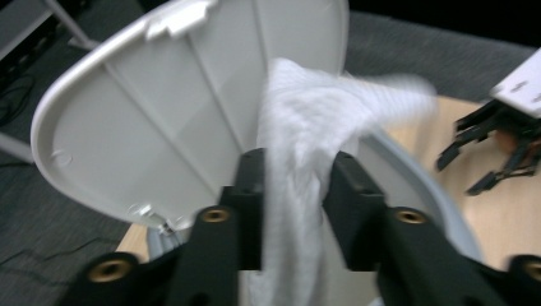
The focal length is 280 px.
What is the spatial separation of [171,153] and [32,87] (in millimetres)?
2158

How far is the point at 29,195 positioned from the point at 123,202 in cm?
161.9

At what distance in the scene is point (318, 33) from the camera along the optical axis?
0.150 m

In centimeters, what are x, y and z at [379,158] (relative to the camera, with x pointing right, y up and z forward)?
(8.2, -0.5, 20.4)

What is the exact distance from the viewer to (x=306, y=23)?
14.1 centimetres

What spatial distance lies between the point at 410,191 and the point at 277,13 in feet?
0.487

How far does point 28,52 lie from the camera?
6.135 feet

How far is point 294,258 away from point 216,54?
0.092 m

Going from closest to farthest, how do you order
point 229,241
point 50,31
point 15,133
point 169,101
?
point 229,241 → point 169,101 → point 15,133 → point 50,31

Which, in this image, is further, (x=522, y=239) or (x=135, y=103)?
(x=522, y=239)

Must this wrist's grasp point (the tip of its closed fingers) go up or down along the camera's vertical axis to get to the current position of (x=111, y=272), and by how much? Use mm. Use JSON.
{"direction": "down", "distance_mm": 19}

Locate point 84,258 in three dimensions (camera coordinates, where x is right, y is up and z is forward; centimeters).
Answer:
(-77.6, -44.7, 115.3)

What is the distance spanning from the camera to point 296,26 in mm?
138

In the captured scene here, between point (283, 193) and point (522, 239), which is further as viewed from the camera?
point (522, 239)

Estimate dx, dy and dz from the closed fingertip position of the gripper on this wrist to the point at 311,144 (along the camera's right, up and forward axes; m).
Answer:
(0.007, 0.010, -0.001)

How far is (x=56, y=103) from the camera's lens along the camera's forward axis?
0.098 m

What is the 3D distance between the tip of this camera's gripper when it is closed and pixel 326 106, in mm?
37

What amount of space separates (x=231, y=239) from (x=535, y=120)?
371mm

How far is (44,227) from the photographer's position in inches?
48.99

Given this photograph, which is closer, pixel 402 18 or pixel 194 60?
pixel 194 60

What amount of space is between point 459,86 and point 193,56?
1473 millimetres

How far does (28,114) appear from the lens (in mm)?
1607

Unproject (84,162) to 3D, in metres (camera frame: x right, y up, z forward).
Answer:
(-0.082, -0.005, 0.122)

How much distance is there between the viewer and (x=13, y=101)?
1679 mm

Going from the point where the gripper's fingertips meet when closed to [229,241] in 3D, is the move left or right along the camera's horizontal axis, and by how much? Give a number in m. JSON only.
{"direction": "left", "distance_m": 0.020}

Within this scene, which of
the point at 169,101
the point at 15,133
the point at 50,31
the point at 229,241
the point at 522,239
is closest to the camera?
the point at 229,241

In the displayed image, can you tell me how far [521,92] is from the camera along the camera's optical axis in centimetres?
28.4
